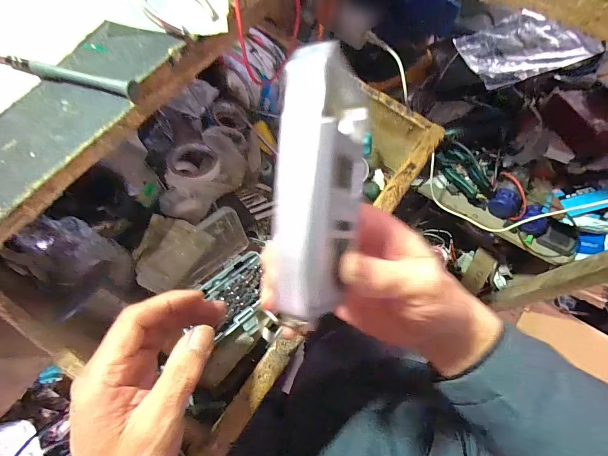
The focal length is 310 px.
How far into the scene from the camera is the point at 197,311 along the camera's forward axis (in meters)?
0.230

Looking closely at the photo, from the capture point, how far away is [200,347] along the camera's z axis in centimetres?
19.7

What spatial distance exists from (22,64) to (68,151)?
0.268 ft

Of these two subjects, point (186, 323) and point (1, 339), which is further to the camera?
point (1, 339)

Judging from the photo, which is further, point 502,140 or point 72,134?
point 502,140

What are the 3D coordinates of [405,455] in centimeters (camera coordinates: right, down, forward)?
(10.0, 22.5, 30.3)

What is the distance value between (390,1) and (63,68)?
617 mm

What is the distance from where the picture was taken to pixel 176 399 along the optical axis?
0.598 ft

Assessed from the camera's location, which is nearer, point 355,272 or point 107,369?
point 355,272

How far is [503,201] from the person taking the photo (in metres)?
0.599

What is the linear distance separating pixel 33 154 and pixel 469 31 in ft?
2.417

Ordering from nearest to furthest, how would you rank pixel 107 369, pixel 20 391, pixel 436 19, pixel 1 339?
1. pixel 107 369
2. pixel 1 339
3. pixel 20 391
4. pixel 436 19

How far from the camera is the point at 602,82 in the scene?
570 mm

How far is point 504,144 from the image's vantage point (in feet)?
2.014

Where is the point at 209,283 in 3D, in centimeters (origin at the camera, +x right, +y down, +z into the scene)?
(-9.9, 5.9, 32.8)

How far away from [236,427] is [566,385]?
0.242 m

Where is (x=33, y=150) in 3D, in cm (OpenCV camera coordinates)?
(-18.0, -5.1, 20.8)

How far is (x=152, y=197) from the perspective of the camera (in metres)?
0.359

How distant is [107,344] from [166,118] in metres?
0.283

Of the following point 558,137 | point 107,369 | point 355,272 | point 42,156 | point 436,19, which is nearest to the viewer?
point 355,272

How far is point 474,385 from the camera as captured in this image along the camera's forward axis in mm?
227

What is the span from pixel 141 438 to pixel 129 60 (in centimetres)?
26.5

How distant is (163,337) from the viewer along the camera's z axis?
0.211m
